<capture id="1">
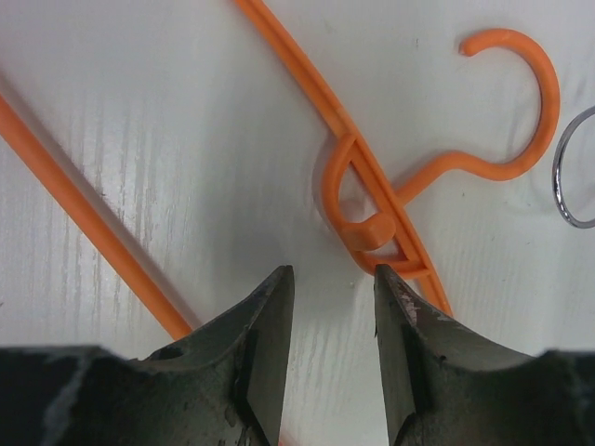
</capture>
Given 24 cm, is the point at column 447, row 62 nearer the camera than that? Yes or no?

yes

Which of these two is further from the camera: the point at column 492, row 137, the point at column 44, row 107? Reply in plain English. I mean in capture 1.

In terms of distance to the camera, between the point at column 492, row 137 and the point at column 44, row 107 the larger belongs to the point at column 492, row 137.

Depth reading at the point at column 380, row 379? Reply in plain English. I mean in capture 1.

Along the camera's viewing axis, the point at column 380, row 379 is 16.7 cm out.

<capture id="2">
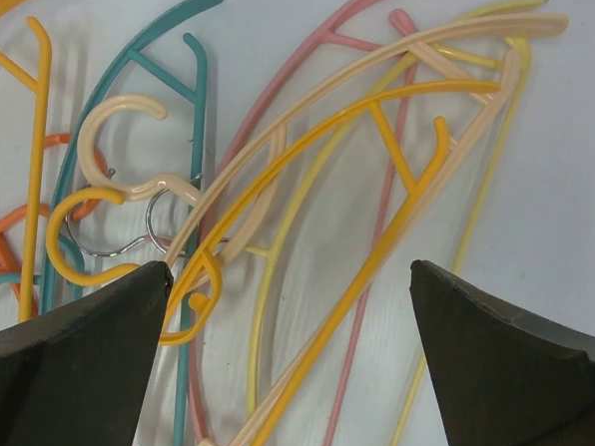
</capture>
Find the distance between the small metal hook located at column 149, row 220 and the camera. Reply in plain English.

The photo places the small metal hook located at column 149, row 220 at a depth of 28.4 cm.

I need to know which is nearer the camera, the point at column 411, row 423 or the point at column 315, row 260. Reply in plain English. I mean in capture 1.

Between the point at column 411, row 423 and the point at column 315, row 260, the lens is nearest to the point at column 411, row 423.

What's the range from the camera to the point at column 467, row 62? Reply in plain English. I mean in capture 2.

Measured from the camera, the point at column 467, row 62 is 27.8 cm away.

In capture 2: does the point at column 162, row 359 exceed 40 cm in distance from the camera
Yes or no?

no

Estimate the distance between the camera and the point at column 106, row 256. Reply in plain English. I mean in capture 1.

Seen from the camera, the point at column 106, row 256 lies at a depth of 13.7 cm.

